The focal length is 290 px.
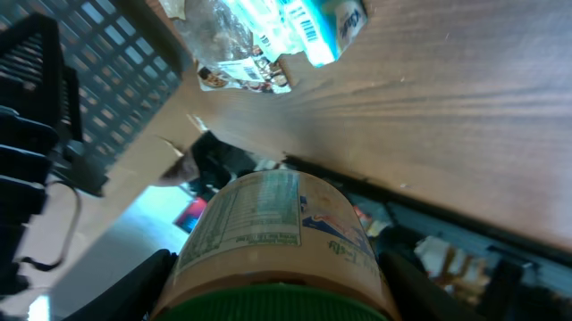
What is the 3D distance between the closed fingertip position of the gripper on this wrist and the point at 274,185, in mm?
26

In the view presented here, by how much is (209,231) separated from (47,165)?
0.732 feet

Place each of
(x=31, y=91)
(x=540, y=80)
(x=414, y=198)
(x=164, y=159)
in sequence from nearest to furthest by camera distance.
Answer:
(x=540, y=80), (x=31, y=91), (x=414, y=198), (x=164, y=159)

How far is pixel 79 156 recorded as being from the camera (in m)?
0.45

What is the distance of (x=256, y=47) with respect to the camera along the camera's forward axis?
32.5 cm

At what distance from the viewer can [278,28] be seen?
0.26m

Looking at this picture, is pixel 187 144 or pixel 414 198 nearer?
pixel 414 198

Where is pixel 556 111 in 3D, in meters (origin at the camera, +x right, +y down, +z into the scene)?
(0.172, -0.030, 0.182)

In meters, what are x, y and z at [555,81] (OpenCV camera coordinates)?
(0.160, -0.046, 0.169)

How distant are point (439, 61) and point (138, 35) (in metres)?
0.44

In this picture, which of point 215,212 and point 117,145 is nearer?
point 215,212

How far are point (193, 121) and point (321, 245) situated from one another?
923mm

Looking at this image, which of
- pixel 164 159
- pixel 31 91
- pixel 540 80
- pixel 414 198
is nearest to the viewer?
pixel 540 80

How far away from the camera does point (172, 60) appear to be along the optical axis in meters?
0.50

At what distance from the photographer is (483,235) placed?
1.121 feet

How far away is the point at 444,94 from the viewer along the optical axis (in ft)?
0.74

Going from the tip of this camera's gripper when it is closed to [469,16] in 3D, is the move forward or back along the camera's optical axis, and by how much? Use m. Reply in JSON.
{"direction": "forward", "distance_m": 0.077}

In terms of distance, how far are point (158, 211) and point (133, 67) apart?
10.730ft

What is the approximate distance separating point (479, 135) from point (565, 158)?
54 millimetres

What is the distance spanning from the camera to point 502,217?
29.7 centimetres

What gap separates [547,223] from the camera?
26.3cm

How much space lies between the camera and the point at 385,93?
0.27 meters

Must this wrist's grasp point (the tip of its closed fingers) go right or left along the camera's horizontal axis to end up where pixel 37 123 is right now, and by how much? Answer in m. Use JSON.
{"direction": "left", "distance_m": 0.171}

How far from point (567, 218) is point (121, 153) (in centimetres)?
58.5

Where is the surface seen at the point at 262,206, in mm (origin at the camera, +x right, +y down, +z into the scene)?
(-6, 14, 87)

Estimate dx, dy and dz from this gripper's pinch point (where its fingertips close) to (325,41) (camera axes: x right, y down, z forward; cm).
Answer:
(2.8, -11.3, 9.7)

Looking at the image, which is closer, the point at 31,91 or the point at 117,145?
the point at 31,91
